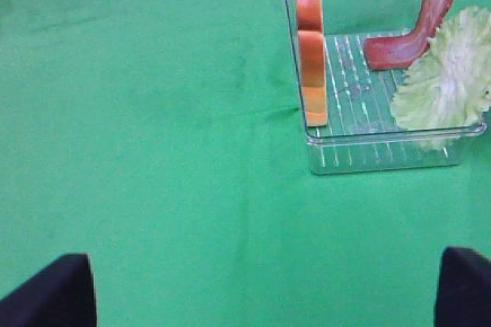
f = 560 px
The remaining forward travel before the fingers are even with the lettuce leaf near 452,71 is 34.3 centimetres.
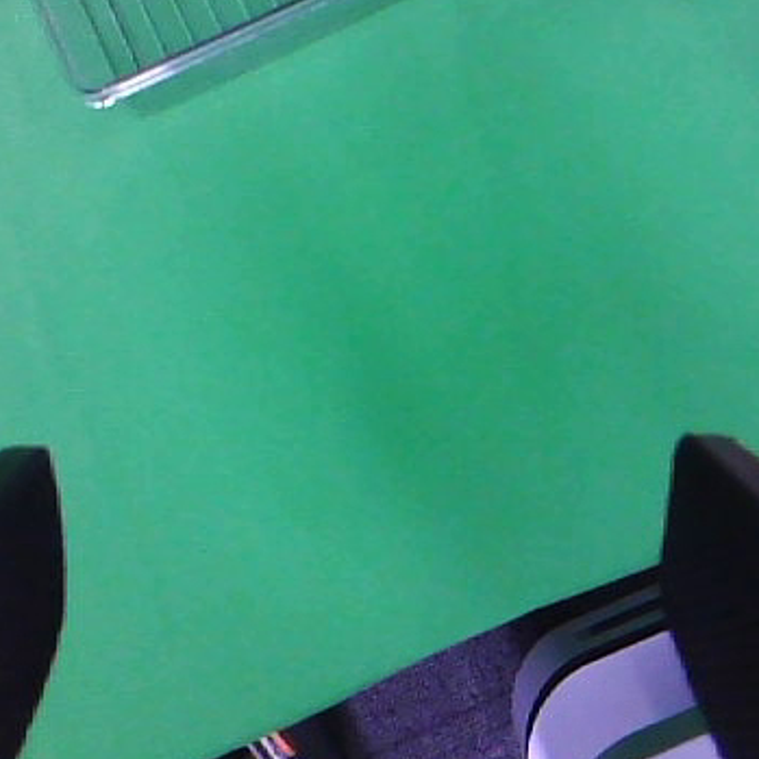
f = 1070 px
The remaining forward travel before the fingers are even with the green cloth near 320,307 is 23.8 centimetres.
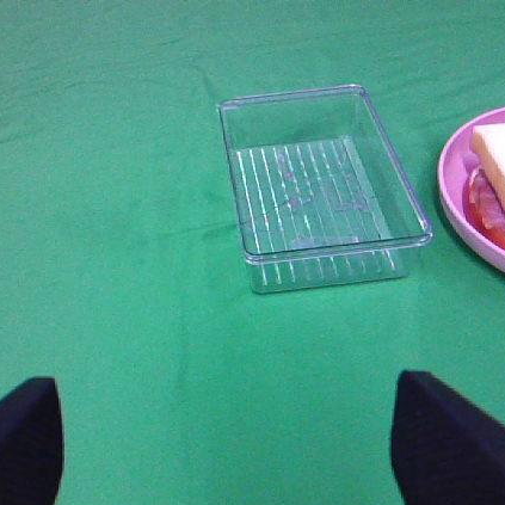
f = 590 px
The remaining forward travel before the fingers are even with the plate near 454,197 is 37.3 centimetres.
